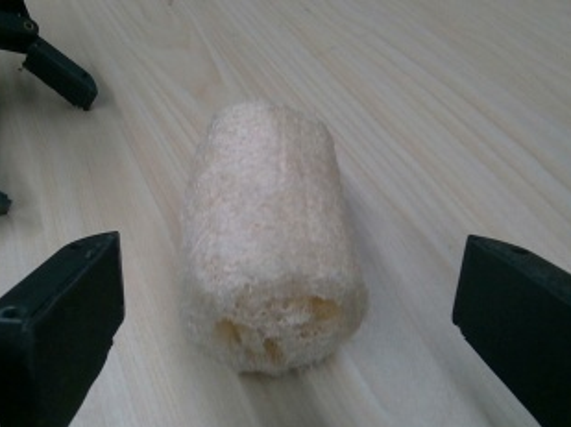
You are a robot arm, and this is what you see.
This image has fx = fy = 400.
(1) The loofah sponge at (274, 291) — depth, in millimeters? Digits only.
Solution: 116
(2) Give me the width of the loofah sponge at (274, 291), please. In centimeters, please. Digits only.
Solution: 5.5
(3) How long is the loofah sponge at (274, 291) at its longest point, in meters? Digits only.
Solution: 0.100
